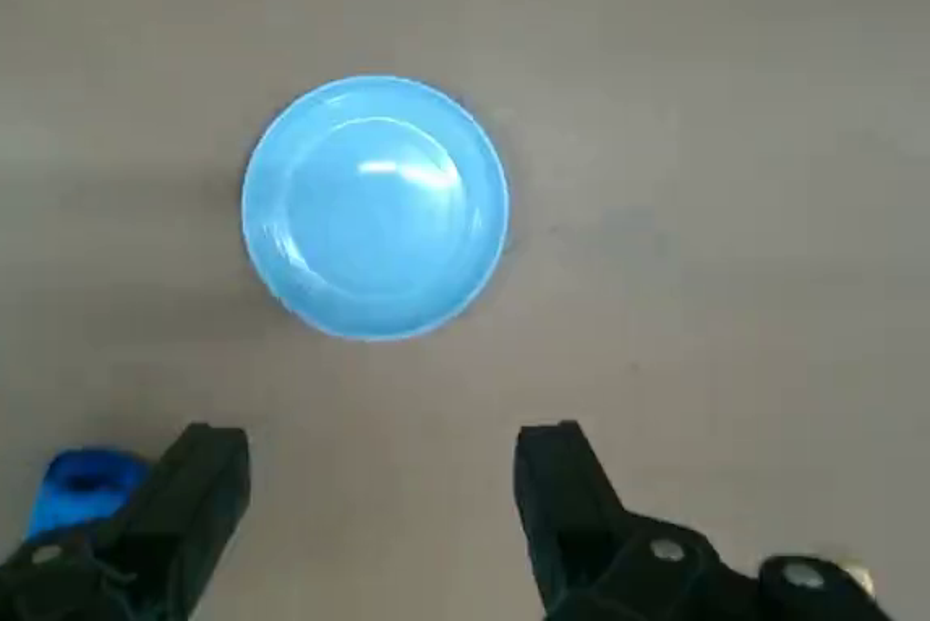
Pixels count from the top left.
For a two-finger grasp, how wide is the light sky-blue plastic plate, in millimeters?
199 mm

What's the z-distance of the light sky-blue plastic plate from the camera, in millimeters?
486 mm

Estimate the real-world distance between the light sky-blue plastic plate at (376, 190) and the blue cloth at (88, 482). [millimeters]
305 mm

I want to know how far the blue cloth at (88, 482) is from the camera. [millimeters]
460 mm

